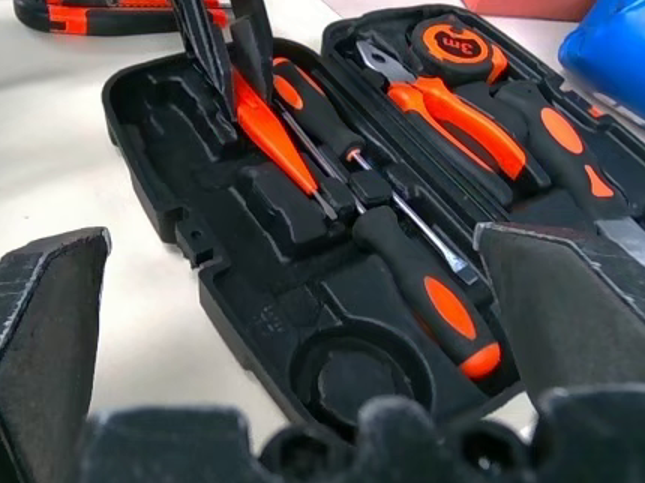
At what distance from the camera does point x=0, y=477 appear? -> 0.059 metres
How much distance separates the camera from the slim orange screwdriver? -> 0.299 metres
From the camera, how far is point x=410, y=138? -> 0.327 metres
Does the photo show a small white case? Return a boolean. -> false
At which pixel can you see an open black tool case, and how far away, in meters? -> x=233, y=306, 0.238 metres
